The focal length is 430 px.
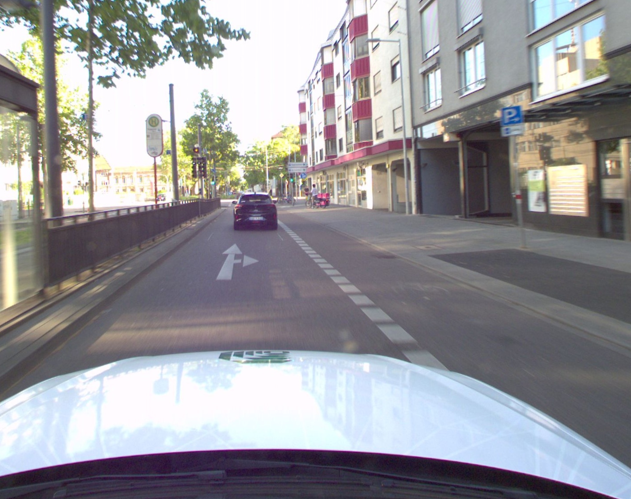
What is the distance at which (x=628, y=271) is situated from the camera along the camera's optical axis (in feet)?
25.6

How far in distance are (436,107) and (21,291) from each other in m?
17.9

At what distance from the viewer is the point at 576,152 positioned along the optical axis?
475 inches

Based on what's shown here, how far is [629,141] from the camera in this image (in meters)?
10.4

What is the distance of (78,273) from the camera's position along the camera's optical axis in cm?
599

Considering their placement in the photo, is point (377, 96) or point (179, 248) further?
point (377, 96)

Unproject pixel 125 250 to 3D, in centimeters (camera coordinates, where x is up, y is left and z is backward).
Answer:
(-3, 381, -825)

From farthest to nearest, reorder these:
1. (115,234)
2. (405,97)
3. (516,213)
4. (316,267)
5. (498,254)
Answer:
(405,97) → (516,213) → (498,254) → (316,267) → (115,234)

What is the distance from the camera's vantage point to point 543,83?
13813mm

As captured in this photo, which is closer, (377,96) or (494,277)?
(494,277)

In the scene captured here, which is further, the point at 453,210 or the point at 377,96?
the point at 377,96

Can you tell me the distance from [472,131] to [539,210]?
6054 mm

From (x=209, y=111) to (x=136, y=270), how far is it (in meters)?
28.1

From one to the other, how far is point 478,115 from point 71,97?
31.7 m

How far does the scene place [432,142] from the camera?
21.7 metres

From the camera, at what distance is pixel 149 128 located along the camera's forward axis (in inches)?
500

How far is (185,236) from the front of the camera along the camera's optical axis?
40.8 feet

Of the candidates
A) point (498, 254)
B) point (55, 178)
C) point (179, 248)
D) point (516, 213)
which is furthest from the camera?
point (516, 213)

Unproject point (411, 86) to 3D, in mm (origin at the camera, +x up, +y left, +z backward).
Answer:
(7971, -4643, -21417)

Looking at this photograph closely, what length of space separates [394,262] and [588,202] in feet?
19.1

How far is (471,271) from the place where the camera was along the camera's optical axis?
8.25 m

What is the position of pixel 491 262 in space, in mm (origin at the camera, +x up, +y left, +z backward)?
(-176, -3311, -9105)

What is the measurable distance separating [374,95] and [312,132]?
24.9m
